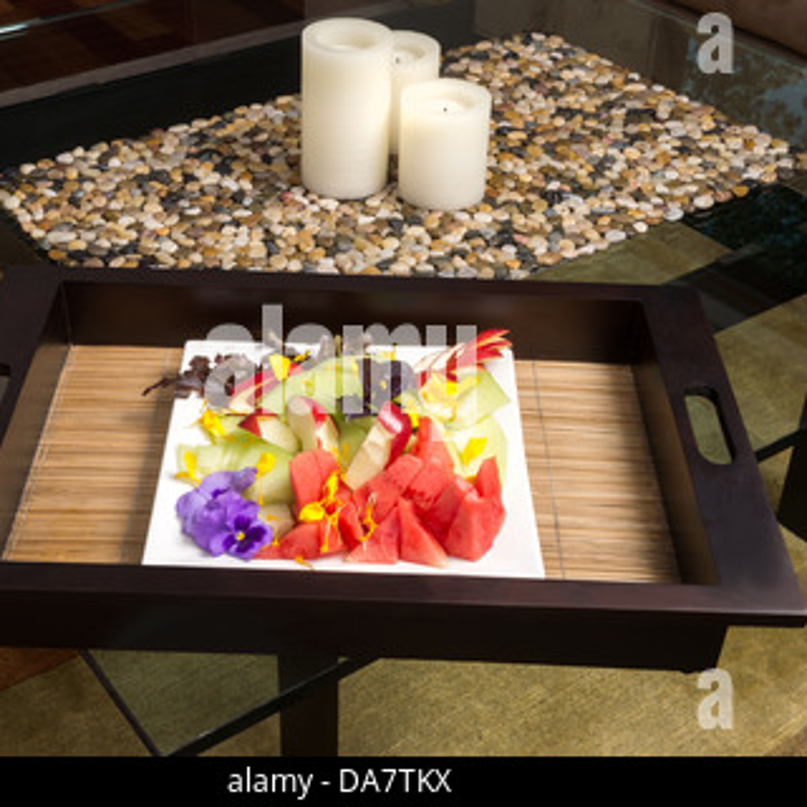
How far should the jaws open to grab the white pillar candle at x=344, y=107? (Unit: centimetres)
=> That'd be about 7.6 centimetres.
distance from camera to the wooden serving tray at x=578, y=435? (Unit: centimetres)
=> Roughly 136.9 centimetres from the viewpoint.
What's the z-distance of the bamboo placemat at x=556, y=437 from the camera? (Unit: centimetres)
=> It's about 136.7 centimetres away.
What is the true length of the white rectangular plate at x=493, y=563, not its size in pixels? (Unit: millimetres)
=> 231 millimetres.
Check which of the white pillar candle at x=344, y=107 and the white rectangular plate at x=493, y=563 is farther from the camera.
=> The white pillar candle, by depth.
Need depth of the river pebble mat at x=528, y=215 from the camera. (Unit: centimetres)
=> It's roughly 175.6 centimetres from the lens.
